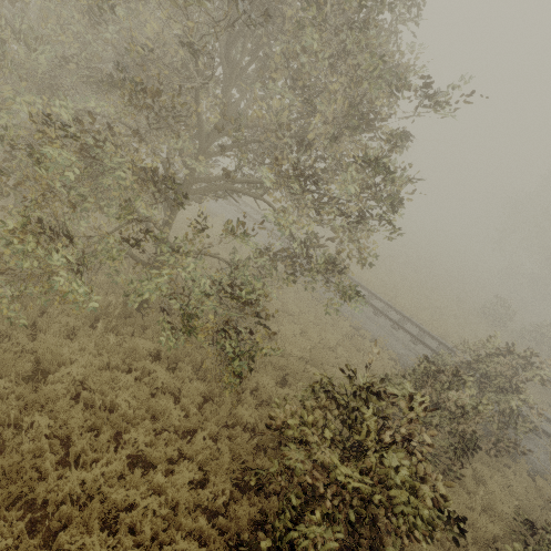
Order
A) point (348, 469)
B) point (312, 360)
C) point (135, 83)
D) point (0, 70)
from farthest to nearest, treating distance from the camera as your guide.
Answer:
1. point (312, 360)
2. point (0, 70)
3. point (348, 469)
4. point (135, 83)

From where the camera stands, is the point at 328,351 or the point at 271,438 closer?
the point at 271,438

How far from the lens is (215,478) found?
7321 millimetres

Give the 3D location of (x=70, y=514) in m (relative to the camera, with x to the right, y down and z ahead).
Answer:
(-3.25, 3.77, 5.56)

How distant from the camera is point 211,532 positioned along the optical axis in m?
6.36

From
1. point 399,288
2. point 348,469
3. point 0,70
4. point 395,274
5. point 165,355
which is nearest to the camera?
point 348,469

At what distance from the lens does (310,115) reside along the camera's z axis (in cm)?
761

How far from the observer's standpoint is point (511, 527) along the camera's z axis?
9501mm

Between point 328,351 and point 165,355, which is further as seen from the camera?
point 328,351

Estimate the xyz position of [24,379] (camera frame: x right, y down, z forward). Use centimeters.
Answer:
(-526, 218, 718)

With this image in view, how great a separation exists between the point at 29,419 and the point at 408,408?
6.53 m

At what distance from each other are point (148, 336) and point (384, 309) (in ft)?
41.1

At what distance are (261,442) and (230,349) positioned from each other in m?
2.78

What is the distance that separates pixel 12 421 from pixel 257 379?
5.78m

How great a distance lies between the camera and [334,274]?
952 centimetres

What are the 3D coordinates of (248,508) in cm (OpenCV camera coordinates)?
(-52, 427, 672)

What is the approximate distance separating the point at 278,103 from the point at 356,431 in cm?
642

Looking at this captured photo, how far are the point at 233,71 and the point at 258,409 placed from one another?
8256 mm

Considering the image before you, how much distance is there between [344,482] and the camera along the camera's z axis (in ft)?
18.5

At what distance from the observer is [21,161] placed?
7.14 meters

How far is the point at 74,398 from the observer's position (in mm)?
7379
